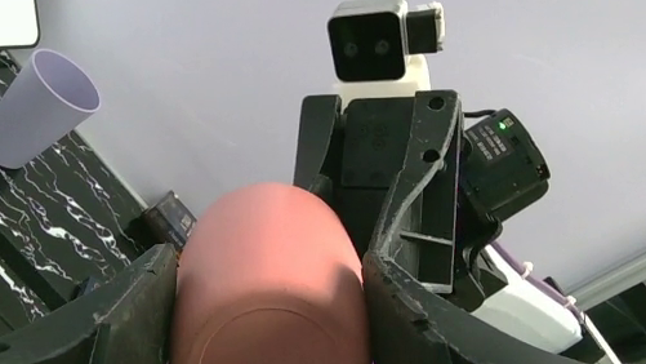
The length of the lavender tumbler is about 0.14 m.
